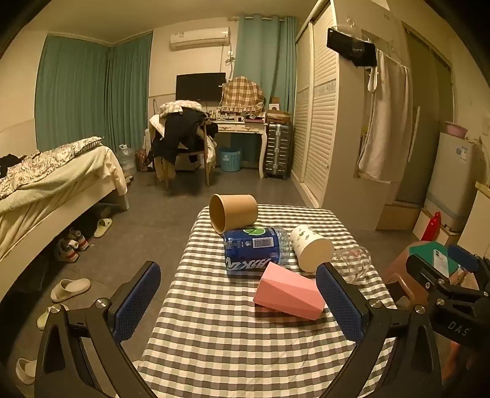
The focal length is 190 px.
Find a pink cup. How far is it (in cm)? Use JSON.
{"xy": [289, 292], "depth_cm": 21.8}
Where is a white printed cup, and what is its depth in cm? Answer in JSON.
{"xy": [310, 250], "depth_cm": 29.7}
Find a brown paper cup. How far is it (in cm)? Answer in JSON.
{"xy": [234, 212], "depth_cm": 39.1}
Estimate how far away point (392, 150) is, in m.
0.969
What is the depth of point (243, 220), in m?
0.407
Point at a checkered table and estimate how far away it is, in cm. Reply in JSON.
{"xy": [232, 336], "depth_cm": 20.5}
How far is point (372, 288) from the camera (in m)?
0.260
